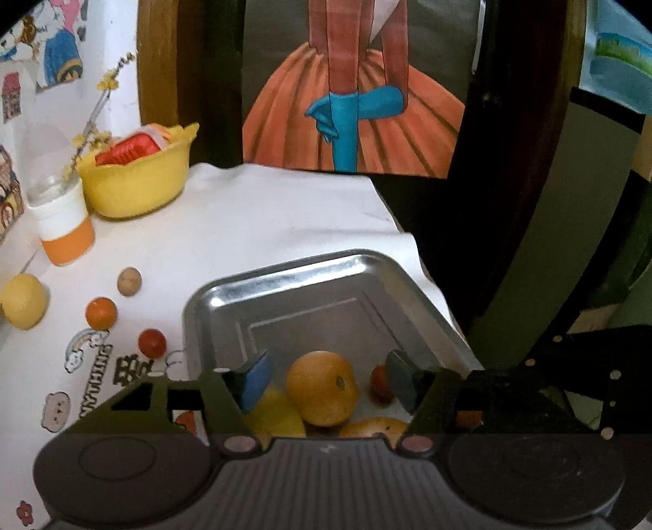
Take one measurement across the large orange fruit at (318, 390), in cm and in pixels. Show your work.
Actual span ≈ 4.0 cm
Opposite edges: (289, 399), (355, 380)
Span in pixels = √((355 − 289)² + (399 − 380)²) = 69 px
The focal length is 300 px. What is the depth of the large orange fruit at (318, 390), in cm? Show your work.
Distance from the camera = focal length × actual span ÷ span in pixels = 300 × 4.0 ÷ 69 = 17.4 cm
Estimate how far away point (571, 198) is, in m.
0.52
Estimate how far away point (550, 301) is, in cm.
62.5
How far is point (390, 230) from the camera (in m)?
0.39
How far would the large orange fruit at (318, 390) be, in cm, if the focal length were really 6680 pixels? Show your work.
Distance from the camera = focal length × actual span ÷ span in pixels = 6680 × 4.0 ÷ 69 = 387.2 cm
